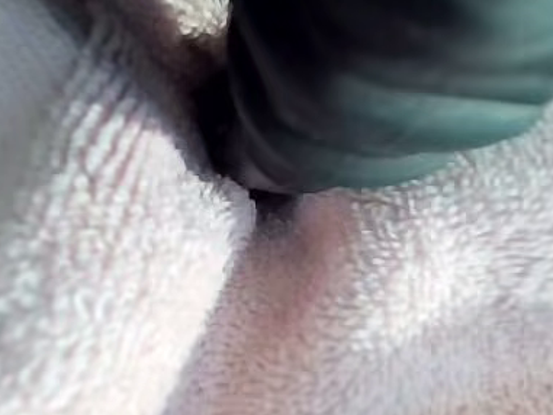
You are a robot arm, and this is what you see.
> distance camera the spot at [531, 70]
Tell me briefly.
That's 6.1 cm.
> What's the 3D distance the spot at [360, 47] to the spot at [531, 70]? Tell me briefly.
About 2.4 cm, straight-line.
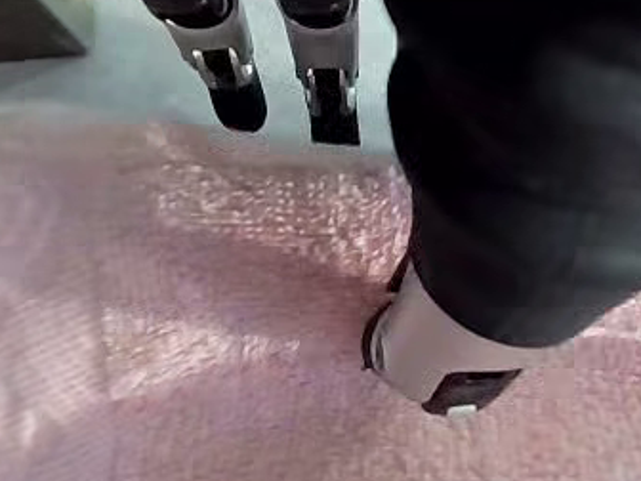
> distance camera the spot at [348, 443]
Tell me briefly.
That's 11.7 cm.
> What's the 3D distance the spot at [577, 212] to the spot at [132, 455]? Tell me briefly.
About 11.4 cm, straight-line.
